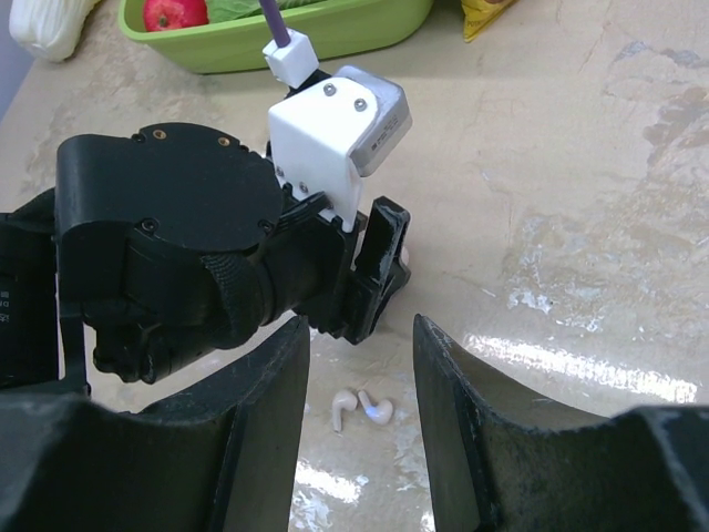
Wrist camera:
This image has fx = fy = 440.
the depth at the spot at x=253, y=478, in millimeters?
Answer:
75 millimeters
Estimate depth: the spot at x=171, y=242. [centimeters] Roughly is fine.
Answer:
14 centimeters
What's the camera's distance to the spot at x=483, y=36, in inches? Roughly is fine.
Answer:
16 inches
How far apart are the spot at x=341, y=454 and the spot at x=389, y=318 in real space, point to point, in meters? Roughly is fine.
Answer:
0.11 meters
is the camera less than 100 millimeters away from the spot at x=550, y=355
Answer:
Nope
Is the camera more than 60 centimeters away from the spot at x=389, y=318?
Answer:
Nope
